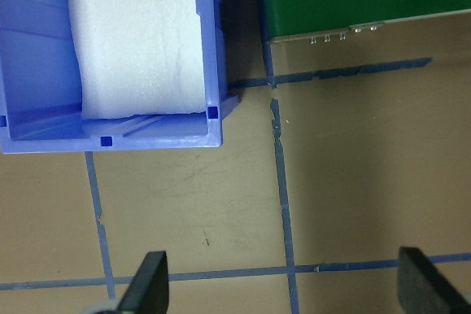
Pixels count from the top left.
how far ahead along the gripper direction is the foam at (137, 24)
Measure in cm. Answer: 26.4
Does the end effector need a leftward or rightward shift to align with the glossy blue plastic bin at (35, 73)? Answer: left
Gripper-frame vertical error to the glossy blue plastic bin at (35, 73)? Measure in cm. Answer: 8.2 up
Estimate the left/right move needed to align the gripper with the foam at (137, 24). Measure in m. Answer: 0.137 left
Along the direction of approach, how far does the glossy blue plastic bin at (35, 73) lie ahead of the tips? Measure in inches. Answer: 8.3
